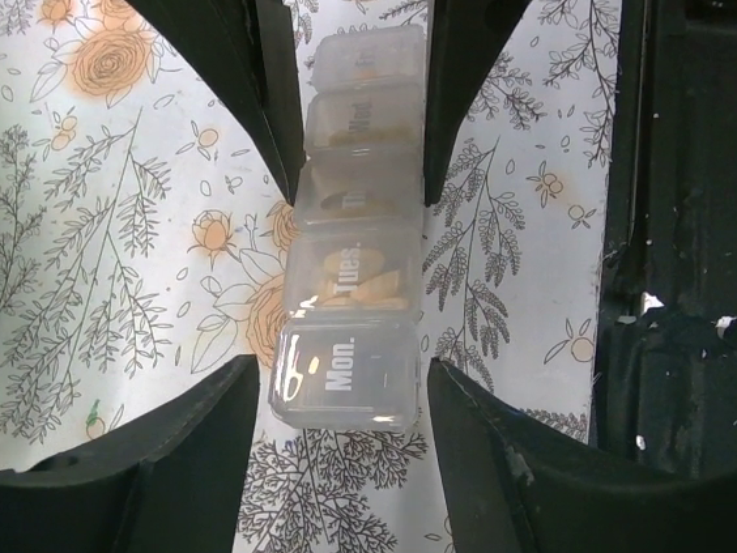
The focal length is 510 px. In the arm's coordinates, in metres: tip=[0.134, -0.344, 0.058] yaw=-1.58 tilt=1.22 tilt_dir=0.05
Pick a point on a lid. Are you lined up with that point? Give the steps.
Lid: at (341, 375)
Going straight down, the gripper lands at: (343, 370)
Error right in the image ≈ 0.000 m
Error up in the image ≈ -0.003 m
Image right, in the arm's axes = (cos(yaw), sin(yaw)) = (cos(-1.58), sin(-1.58)) = (-0.009, -1.000)
Image up, in the arm's axes = (-sin(yaw), cos(yaw)) = (1.000, -0.009)
Move = error right × image right + error up × image up = 0.000 × (-0.009, -1.000) + (-0.003) × (1.000, -0.009) = (-0.003, 0.000) m
New position = tip + move = (0.134, -0.344) + (-0.003, 0.000) = (0.131, -0.344) m
Length of the move = √((-0.003)² + 0.000²) = 0.003 m
Lined up (within 0.02 m)? 0.003 < 0.02, so yes
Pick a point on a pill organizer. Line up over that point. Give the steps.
Pill organizer: at (374, 191)
Going straight down, the gripper lands at: (343, 370)
Error right in the image ≈ 0.011 m
Error up in the image ≈ 0.054 m
Image right, in the arm's axes = (cos(yaw), sin(yaw)) = (cos(-1.58), sin(-1.58)) = (-0.009, -1.000)
Image up, in the arm's axes = (-sin(yaw), cos(yaw)) = (1.000, -0.009)
Move = error right × image right + error up × image up = 0.011 × (-0.009, -1.000) + 0.054 × (1.000, -0.009) = (0.054, -0.011) m
New position = tip + move = (0.134, -0.344) + (0.054, -0.011) = (0.188, -0.355) m
Length of the move = √(0.054² + (-0.011)²) = 0.055 m
Already lined up (within 0.02 m)? 0.055 ≥ 0.02, so no
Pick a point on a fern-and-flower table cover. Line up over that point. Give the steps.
Fern-and-flower table cover: at (124, 215)
Going straight down, the gripper lands at: (343, 370)
Error right in the image ≈ -0.105 m
Error up in the image ≈ 0.080 m
Image right, in the arm's axes = (cos(yaw), sin(yaw)) = (cos(-1.58), sin(-1.58)) = (-0.009, -1.000)
Image up, in the arm's axes = (-sin(yaw), cos(yaw)) = (1.000, -0.009)
Move = error right × image right + error up × image up = -0.105 × (-0.009, -1.000) + 0.080 × (1.000, -0.009) = (0.081, 0.104) m
New position = tip + move = (0.134, -0.344) + (0.081, 0.104) = (0.215, -0.240) m
Length of the move = √(0.081² + 0.104²) = 0.132 m
Already lined up (within 0.02 m)? 0.132 ≥ 0.02, so no
